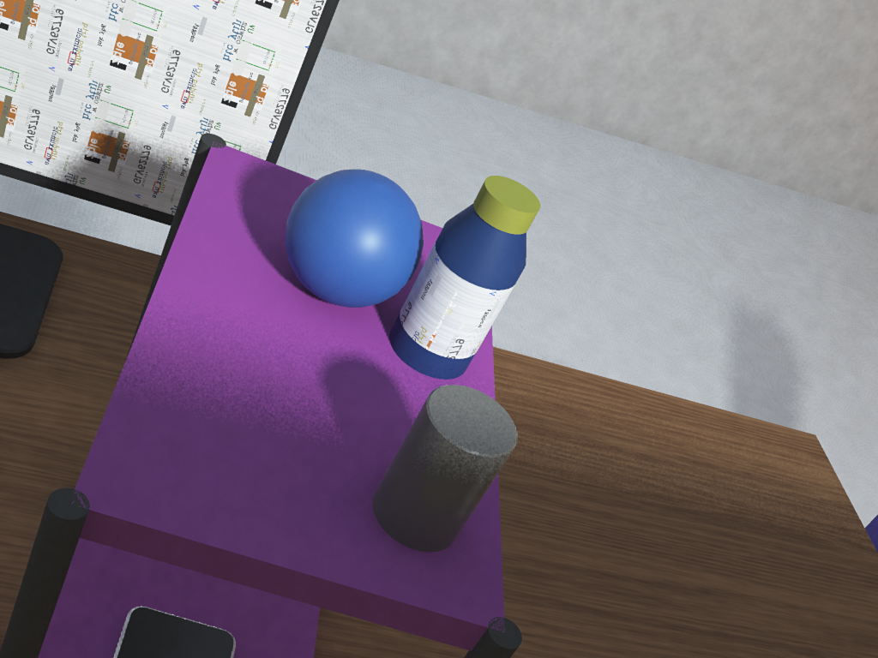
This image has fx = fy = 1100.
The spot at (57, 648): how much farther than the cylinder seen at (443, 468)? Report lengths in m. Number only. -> 0.257
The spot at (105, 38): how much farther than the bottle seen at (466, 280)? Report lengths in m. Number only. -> 0.279
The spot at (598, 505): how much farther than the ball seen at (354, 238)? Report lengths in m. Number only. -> 0.530
